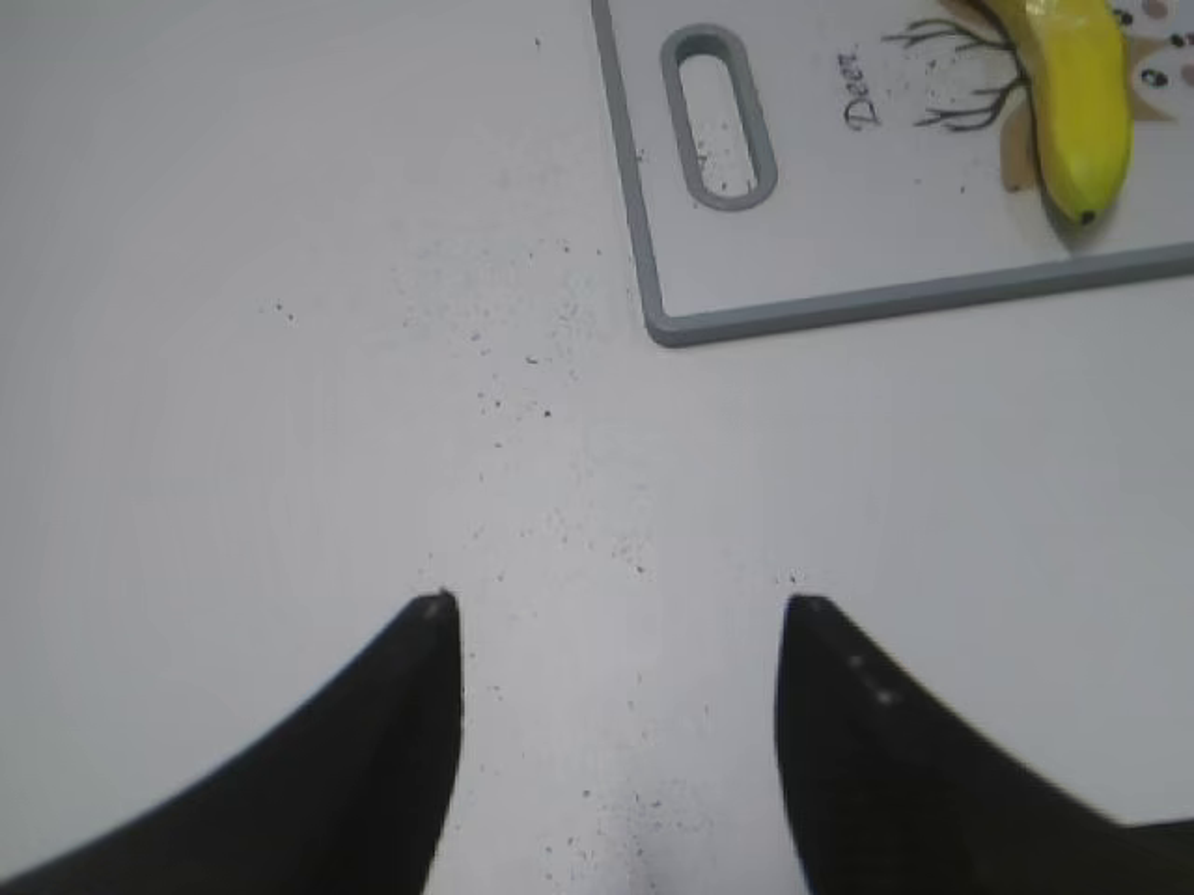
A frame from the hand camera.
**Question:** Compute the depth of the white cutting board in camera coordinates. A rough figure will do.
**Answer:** 15 in

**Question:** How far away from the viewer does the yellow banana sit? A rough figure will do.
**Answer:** 15 in

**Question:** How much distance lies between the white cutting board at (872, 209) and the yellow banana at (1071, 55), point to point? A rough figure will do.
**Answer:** 4 in

